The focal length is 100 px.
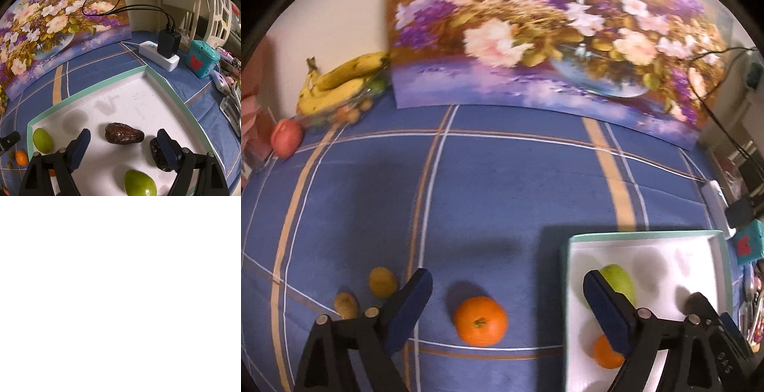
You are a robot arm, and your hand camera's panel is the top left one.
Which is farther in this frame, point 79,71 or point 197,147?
point 79,71

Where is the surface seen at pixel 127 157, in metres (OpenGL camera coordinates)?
(0.010, -0.086, -0.128)

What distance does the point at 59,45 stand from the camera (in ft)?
0.818

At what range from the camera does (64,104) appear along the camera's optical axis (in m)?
0.168

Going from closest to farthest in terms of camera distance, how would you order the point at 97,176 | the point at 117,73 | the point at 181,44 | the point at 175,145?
the point at 175,145 → the point at 97,176 → the point at 117,73 → the point at 181,44

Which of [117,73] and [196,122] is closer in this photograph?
[196,122]

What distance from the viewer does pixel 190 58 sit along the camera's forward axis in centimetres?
20.9

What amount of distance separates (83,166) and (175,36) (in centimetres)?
29.7

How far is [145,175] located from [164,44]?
0.814 ft

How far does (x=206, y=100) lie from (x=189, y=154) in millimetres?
185

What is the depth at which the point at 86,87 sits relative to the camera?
20.9 centimetres

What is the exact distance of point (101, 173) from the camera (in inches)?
4.56

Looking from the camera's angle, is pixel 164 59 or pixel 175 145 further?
pixel 164 59

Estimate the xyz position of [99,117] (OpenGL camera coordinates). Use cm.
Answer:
(-3.6, -3.4, -16.8)

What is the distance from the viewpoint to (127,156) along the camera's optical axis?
5.05 inches

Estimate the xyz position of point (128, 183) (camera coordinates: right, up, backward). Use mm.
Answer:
(8, -101, -86)

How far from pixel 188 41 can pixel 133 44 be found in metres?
0.283

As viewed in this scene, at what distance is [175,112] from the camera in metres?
0.156

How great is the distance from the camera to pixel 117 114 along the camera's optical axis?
168 mm

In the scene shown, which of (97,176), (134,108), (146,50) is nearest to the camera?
(97,176)

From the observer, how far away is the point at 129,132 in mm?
126

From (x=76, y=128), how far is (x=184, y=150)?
0.164m

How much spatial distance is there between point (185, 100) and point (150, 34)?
0.355 meters
